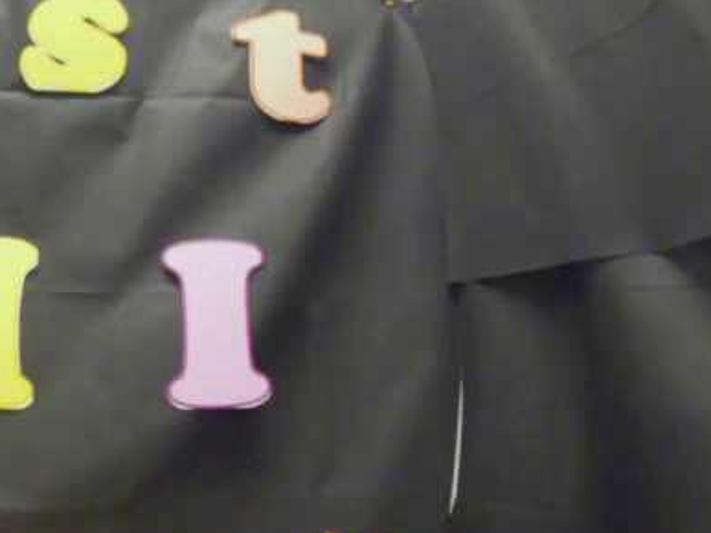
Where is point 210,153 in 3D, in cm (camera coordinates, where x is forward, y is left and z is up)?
(102.0, 25.0, 23.2)

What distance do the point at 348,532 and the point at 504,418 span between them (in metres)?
0.343

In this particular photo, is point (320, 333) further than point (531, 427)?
Yes

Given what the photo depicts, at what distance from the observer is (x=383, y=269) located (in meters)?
1.089

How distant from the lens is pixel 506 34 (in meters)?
1.072

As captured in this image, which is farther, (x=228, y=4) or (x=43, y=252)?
(x=228, y=4)

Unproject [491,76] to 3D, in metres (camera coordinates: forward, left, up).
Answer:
(1.101, -0.295, 0.418)

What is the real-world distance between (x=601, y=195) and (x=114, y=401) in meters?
0.827

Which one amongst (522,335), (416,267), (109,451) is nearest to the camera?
(109,451)

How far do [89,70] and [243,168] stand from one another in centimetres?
36.4

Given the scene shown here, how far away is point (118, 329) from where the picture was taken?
2.828 feet

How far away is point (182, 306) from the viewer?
91.7 centimetres

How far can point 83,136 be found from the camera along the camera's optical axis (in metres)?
0.934

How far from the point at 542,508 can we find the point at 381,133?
0.844 meters

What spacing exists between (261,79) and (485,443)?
0.868m

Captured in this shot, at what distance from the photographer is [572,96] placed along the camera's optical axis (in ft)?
2.983

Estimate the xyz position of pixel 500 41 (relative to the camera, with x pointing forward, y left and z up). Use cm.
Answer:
(108.3, -32.4, 49.8)

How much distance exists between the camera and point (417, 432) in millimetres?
1012

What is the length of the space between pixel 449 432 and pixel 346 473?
0.684 ft

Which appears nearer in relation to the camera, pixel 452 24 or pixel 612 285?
pixel 612 285

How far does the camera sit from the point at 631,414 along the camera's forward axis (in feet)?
2.385

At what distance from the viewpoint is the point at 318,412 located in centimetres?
97.8

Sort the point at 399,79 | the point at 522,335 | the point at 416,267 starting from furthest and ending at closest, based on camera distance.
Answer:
the point at 399,79
the point at 416,267
the point at 522,335
